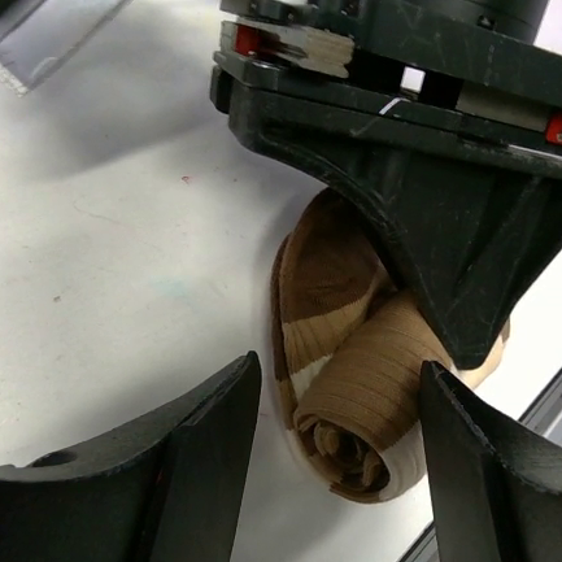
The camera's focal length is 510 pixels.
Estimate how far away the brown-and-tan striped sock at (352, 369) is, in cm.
17.4
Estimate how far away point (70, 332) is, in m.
0.141
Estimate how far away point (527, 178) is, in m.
0.135
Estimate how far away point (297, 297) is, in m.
0.177
